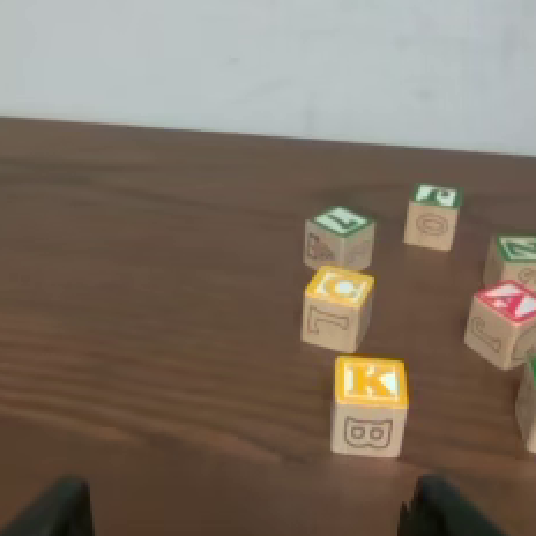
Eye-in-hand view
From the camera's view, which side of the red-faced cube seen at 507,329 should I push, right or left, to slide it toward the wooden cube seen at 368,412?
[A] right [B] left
A
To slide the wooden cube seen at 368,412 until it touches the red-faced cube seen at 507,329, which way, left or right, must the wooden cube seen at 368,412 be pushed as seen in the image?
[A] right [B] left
A
